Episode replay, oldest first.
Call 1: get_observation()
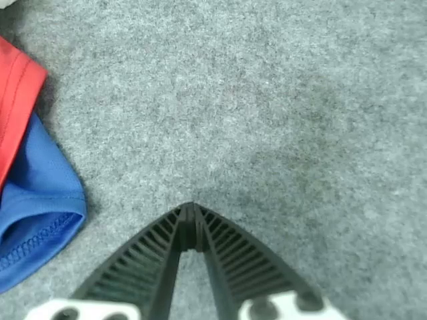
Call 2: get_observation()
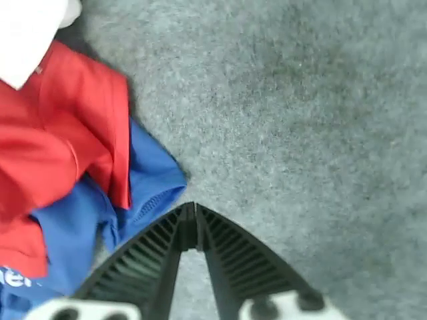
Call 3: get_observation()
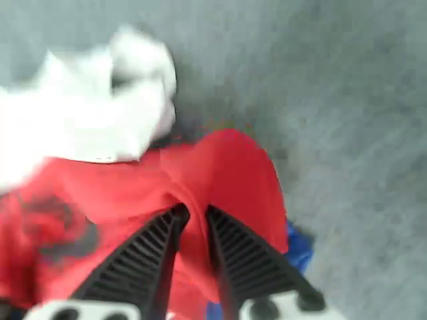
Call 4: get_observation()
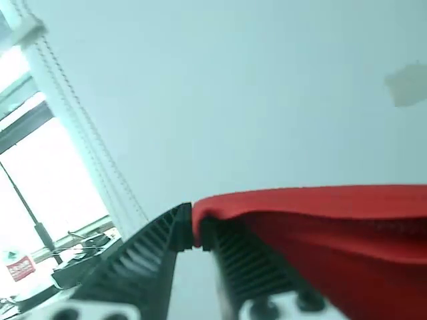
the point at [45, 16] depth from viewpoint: 562mm
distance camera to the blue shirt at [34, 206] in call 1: 144mm
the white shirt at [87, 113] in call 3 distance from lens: 224mm
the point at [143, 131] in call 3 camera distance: 224mm
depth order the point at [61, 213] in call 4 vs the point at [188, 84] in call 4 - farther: the point at [61, 213] in call 4
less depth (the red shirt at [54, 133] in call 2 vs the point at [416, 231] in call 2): the red shirt at [54, 133] in call 2
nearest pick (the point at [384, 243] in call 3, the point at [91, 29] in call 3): the point at [384, 243] in call 3
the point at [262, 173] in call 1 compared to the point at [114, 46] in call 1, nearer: the point at [262, 173] in call 1
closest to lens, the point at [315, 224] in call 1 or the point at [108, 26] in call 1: the point at [315, 224] in call 1
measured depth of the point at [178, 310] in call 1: 141mm
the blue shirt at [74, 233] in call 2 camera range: 214mm
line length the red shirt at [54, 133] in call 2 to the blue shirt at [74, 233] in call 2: 72mm
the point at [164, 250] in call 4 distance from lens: 100mm
